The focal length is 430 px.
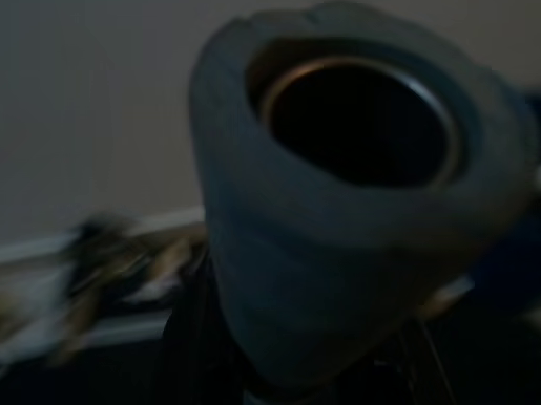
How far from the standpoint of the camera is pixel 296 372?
6.8 centimetres

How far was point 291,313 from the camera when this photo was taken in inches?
2.33

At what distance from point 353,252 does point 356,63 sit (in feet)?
0.090

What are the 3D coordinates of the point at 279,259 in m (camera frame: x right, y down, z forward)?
(0.001, 0.007, 0.053)

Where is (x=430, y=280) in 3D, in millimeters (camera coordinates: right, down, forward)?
(19, 9, 52)

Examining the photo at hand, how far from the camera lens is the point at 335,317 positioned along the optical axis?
0.058 meters

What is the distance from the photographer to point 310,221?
0.049 m

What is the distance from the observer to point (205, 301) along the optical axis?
0.228 feet

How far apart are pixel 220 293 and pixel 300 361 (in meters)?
0.016

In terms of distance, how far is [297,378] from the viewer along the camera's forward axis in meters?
0.070

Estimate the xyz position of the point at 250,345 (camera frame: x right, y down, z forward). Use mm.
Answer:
(-3, 22, 65)

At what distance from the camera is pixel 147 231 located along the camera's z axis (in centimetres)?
72.9

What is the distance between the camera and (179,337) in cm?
6.7

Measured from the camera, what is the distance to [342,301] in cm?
5.6

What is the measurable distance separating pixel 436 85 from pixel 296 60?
0.76 inches
